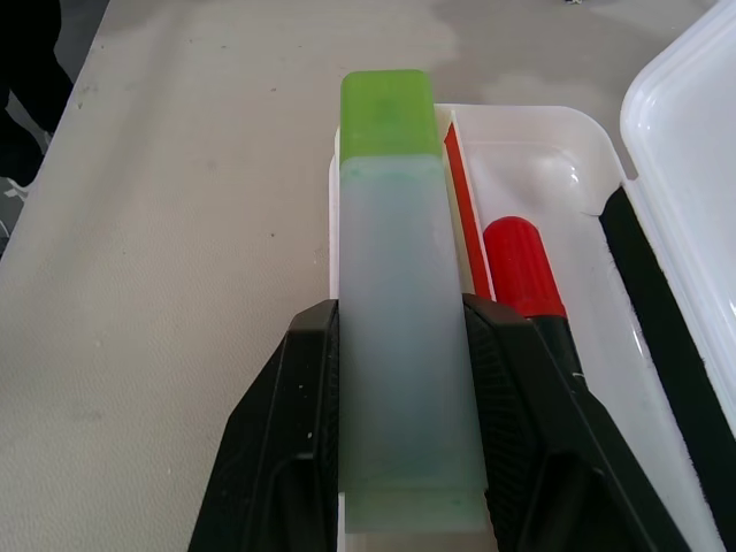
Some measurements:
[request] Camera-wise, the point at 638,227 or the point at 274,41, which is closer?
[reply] the point at 638,227
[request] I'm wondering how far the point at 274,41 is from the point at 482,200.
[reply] 115mm
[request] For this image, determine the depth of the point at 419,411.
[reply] 78mm
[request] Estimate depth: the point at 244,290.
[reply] 135mm
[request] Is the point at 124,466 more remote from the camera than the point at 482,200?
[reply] no
